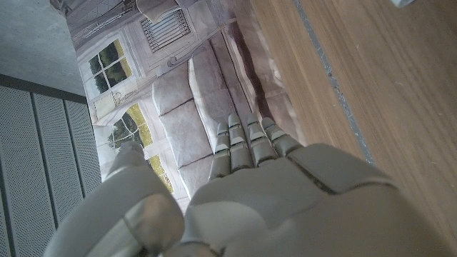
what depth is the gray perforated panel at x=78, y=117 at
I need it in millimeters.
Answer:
1384
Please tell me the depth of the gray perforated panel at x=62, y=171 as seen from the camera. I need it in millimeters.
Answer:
1164
